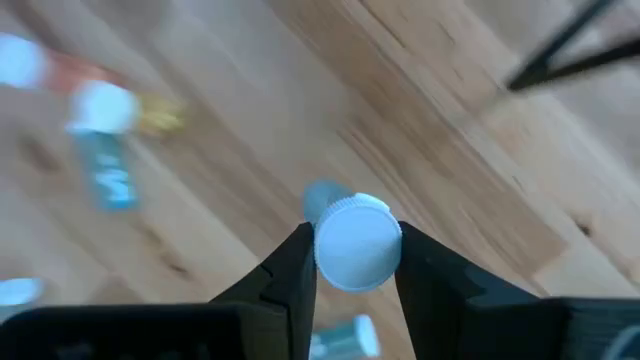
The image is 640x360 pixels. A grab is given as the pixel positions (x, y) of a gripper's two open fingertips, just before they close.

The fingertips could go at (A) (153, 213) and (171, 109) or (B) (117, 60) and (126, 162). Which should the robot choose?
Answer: B

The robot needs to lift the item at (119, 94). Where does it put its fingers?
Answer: [[113, 144], [149, 74]]

